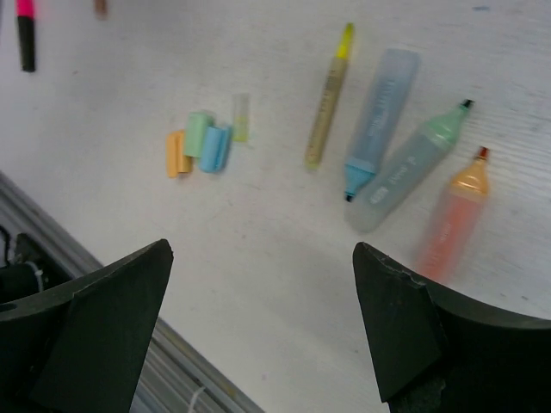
(1) How far does pixel (x=144, y=351) lie from the point of view of this shot?
Solution: 0.121 m.
(2) Tell me which of pixel (x=248, y=340) and pixel (x=381, y=385) sits nearer to the lens.
Solution: Pixel (x=381, y=385).
(3) Need the closer of pixel (x=386, y=380) and pixel (x=202, y=348) to the camera.
Solution: Pixel (x=386, y=380).
(4) Estimate the distance that separates pixel (x=144, y=351) and pixel (x=202, y=348).
Solution: 0.234 m.
